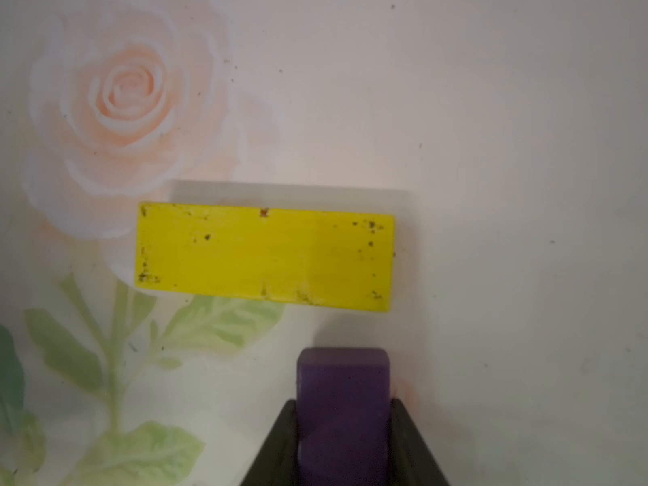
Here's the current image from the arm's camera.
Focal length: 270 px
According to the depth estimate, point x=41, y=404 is 0.13 m from the camera.
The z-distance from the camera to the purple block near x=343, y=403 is 0.08 m.
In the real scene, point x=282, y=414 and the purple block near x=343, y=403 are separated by 0.02 m, point to point.
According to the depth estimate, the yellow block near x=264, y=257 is 0.09 m from the camera.
